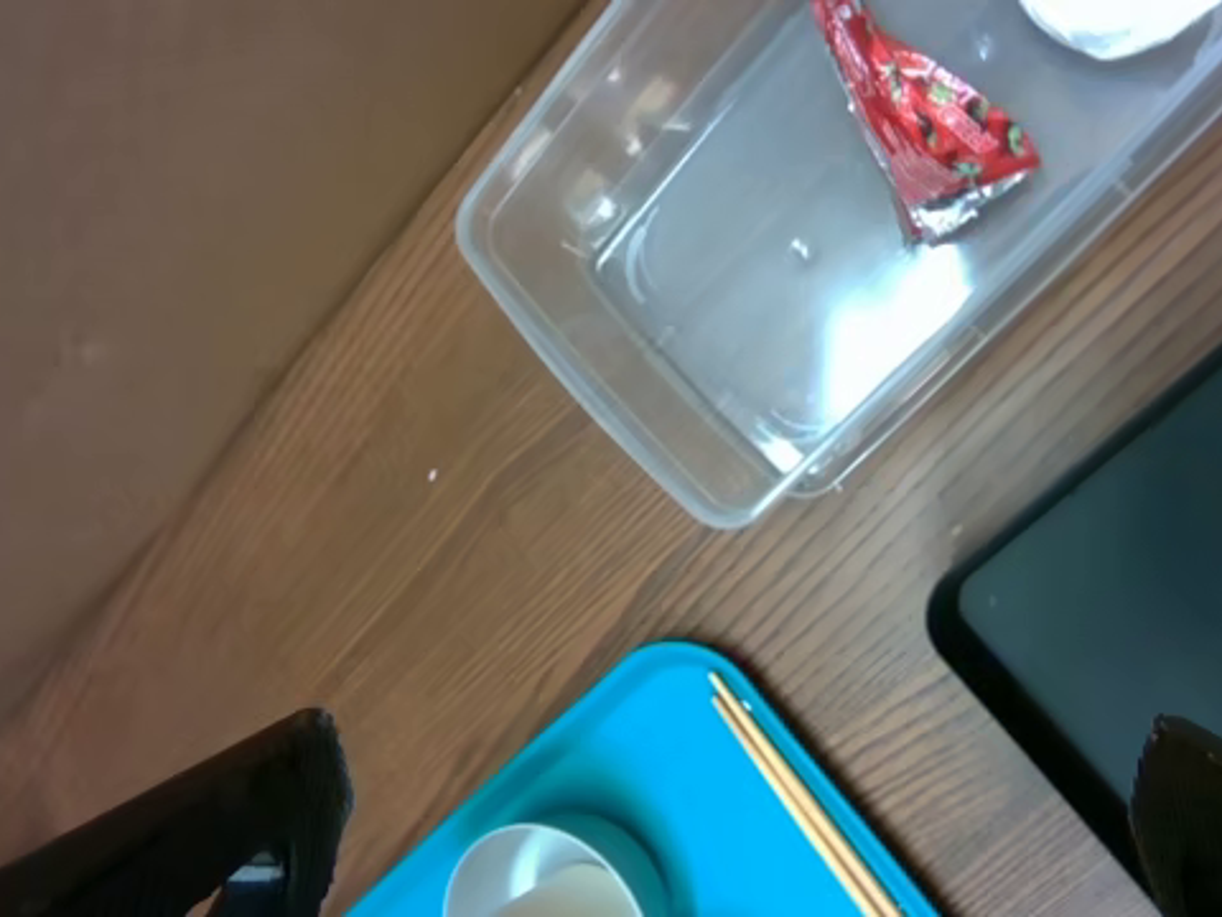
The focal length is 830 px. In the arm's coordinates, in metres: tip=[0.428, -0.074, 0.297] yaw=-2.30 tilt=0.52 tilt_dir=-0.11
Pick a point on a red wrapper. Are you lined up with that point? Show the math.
Red wrapper: at (950, 143)
Where the gripper would land: (946, 521)
Error right in the image ≈ 0.004 m
Error up in the image ≈ 0.168 m
Image right, in the arm's axes = (cos(yaw), sin(yaw)) = (cos(-2.30), sin(-2.30)) = (-0.666, -0.746)
Image up, in the arm's axes = (-sin(yaw), cos(yaw)) = (0.746, -0.666)
Move = error right * image right + error up * image up = 0.004 * (-0.666, -0.746) + 0.168 * (0.746, -0.666) = (0.123, -0.115) m
Target = tip + move = (0.428, -0.074) + (0.123, -0.115) = (0.551, -0.189) m
Length of the move = sqrt(0.123^2 + (-0.115)^2) = 0.168 m
Lined up (within 0.02 m)? 0.168 >= 0.02, so no
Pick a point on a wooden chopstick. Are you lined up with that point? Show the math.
Wooden chopstick: at (821, 829)
Where the gripper would land: (946, 521)
Error right in the image ≈ -0.058 m
Error up in the image ≈ -0.151 m
Image right, in the arm's axes = (cos(yaw), sin(yaw)) = (cos(-2.30), sin(-2.30)) = (-0.666, -0.746)
Image up, in the arm's axes = (-sin(yaw), cos(yaw)) = (0.746, -0.666)
Move = error right * image right + error up * image up = -0.058 * (-0.666, -0.746) + (-0.151) * (0.746, -0.666) = (-0.074, 0.144) m
Target = tip + move = (0.428, -0.074) + (-0.074, 0.144) = (0.354, 0.070) m
Length of the move = sqrt((-0.074)^2 + 0.144^2) = 0.162 m
Lined up (within 0.02 m)? 0.162 >= 0.02, so no
